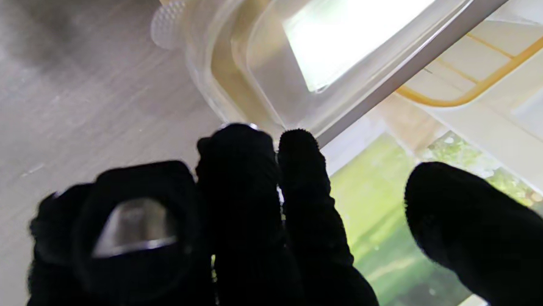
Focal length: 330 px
Find the distance between the spot at <376, 272> and the camera. Use centimeters. Reply in plain English.
Answer: Roughly 35.1 centimeters.
How far is the spot at <58, 108> from where the picture was taken in centimeters? Reply in plain English.
Answer: I'd estimate 14.5 centimeters.
The spot at <352, 156>: how much farther than the spot at <152, 275> in centimeters? Reply in plain English.
Answer: The spot at <352, 156> is 33.3 centimeters farther back.
